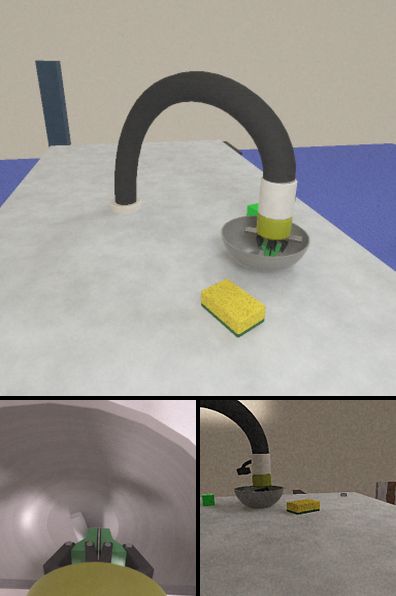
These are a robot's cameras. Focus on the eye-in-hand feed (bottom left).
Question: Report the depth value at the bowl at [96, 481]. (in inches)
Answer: 4.2 inches

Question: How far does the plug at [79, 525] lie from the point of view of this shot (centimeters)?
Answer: 11.3 centimeters

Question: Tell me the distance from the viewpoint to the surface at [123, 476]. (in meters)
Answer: 0.092 meters

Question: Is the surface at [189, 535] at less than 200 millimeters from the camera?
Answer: yes

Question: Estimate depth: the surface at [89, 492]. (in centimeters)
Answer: 11.5 centimeters

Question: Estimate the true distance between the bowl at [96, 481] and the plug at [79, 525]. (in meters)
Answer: 0.043 meters

